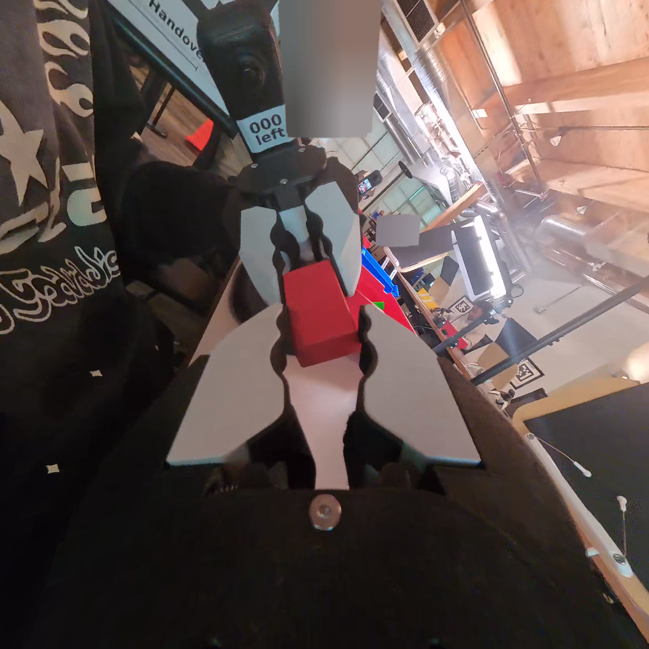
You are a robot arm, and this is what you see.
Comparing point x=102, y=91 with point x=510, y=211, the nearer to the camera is point x=102, y=91.
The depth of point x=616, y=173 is 331.5 cm.
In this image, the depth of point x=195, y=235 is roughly 31.8 cm.
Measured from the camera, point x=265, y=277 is 16.1 cm away.
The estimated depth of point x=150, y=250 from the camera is 32.7 cm.
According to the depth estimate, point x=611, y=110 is 292.9 cm from the camera.
